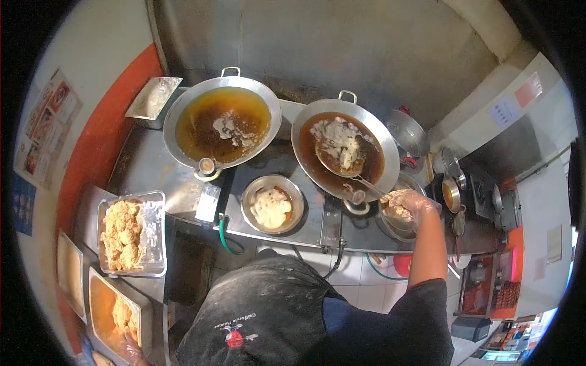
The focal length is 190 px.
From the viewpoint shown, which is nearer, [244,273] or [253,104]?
[244,273]

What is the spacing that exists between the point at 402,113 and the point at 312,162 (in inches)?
31.58

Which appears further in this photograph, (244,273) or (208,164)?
(208,164)

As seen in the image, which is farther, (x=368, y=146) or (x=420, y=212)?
(x=368, y=146)

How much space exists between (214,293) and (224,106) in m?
0.685

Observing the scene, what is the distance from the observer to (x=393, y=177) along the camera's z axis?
0.700m

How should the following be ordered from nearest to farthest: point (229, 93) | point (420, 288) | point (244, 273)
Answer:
point (420, 288) → point (244, 273) → point (229, 93)

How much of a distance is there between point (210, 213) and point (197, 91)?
1.801ft

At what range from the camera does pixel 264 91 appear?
0.728m

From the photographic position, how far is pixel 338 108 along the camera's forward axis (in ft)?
2.645

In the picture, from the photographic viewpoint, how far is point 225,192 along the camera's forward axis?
0.749 metres

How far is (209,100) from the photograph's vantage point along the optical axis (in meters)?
0.683

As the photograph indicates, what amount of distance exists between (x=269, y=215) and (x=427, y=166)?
45.29 inches

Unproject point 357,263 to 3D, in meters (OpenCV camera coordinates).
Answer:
(0.503, 0.675, 1.438)

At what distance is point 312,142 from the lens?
0.728 meters

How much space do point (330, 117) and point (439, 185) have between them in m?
0.789

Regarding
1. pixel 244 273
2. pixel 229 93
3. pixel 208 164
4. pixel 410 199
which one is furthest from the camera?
pixel 229 93

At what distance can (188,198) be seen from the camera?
744 mm

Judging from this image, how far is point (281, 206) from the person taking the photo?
82.2 cm

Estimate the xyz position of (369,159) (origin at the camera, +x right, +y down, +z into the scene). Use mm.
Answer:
(306, -107, 762)

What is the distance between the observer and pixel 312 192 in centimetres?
90.6

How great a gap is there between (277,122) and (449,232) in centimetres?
129.2

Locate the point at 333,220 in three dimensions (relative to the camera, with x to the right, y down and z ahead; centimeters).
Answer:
(15.0, 15.5, 77.8)
